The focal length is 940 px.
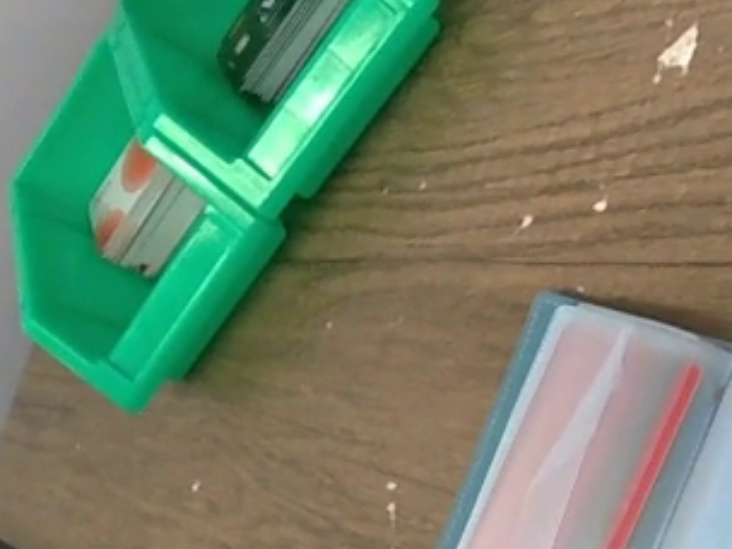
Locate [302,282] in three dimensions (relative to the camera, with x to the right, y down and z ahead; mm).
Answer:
(-29, 5, 444)

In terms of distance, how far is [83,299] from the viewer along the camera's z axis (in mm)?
504

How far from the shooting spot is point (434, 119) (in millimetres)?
413

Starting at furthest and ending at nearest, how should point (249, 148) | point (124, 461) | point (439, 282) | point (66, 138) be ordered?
1. point (66, 138)
2. point (124, 461)
3. point (249, 148)
4. point (439, 282)

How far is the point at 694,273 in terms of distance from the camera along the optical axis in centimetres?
27.9

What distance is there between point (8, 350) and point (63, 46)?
0.239 metres

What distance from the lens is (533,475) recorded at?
27.9 cm

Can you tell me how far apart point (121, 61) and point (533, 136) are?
9.20 inches

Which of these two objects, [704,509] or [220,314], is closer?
[704,509]

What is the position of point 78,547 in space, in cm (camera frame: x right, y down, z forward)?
(-15.8, 15.1, 51.9)

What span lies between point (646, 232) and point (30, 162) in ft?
1.265

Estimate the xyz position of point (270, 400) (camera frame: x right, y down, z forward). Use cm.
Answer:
(-4.2, 5.8, 42.7)

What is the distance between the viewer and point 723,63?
11.90 inches

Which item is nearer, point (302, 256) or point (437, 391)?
point (437, 391)

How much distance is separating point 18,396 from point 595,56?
0.485m

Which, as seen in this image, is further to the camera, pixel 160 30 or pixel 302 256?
pixel 160 30

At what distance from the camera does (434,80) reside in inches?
16.68

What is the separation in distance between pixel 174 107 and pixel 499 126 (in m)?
0.151

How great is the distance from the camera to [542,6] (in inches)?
15.16

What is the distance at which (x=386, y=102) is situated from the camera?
446 mm

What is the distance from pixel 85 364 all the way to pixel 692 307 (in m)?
0.299

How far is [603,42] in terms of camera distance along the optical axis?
35.0 cm

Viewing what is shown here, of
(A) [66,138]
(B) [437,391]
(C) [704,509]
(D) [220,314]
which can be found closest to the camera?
(C) [704,509]
